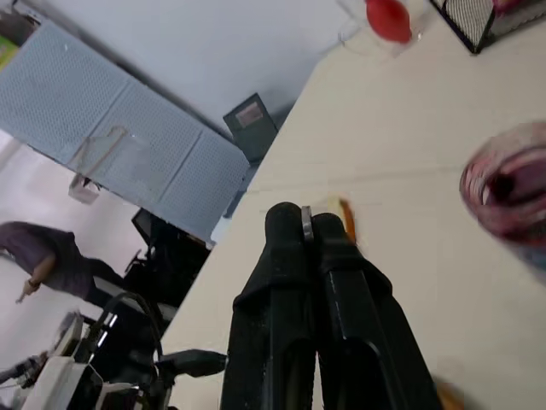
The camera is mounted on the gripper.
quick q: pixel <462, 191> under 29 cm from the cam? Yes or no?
Yes.
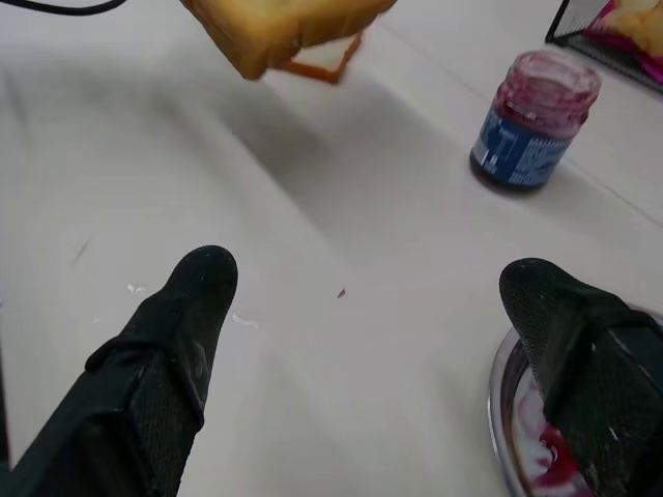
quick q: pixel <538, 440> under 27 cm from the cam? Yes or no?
Yes.
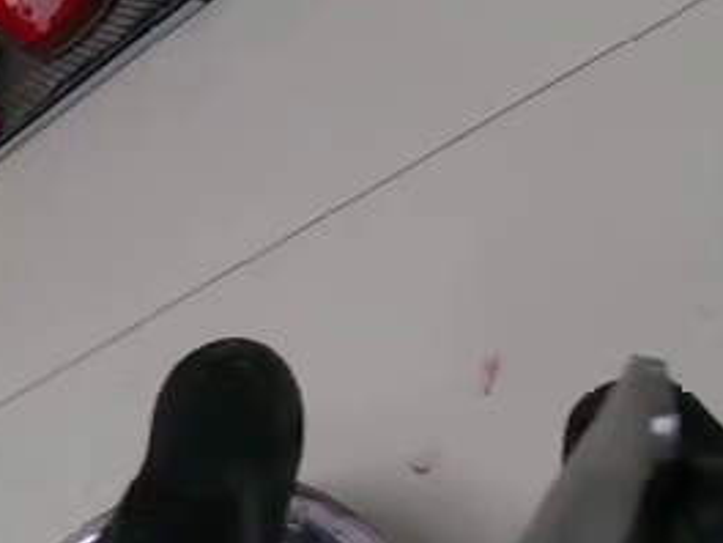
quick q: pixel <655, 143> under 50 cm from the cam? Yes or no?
Yes.
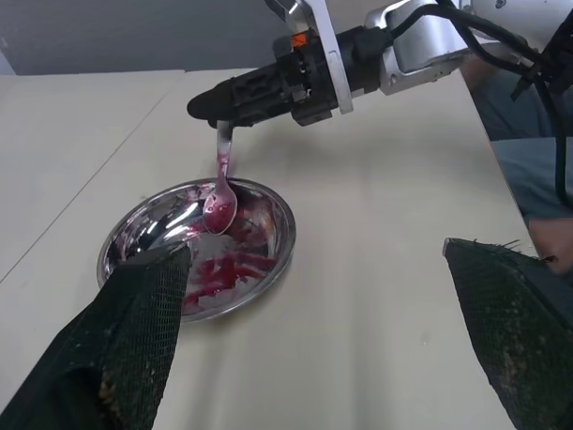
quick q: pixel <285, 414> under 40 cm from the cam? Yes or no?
Yes.
